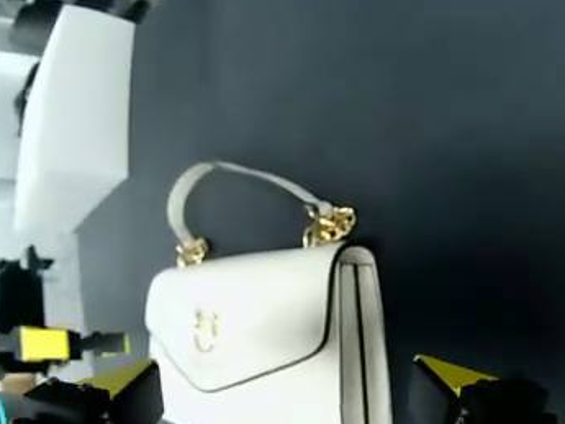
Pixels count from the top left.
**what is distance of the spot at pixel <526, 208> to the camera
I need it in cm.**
Close to 14.5 centimetres.

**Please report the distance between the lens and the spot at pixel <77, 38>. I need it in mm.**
It's roughly 432 millimetres from the lens.

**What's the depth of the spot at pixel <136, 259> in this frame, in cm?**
42.6 centimetres.

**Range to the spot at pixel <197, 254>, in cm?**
30.7 centimetres.

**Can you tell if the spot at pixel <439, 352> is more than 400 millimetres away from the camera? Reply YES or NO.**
NO

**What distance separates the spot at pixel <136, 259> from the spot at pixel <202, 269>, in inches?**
My estimate is 9.1 inches.

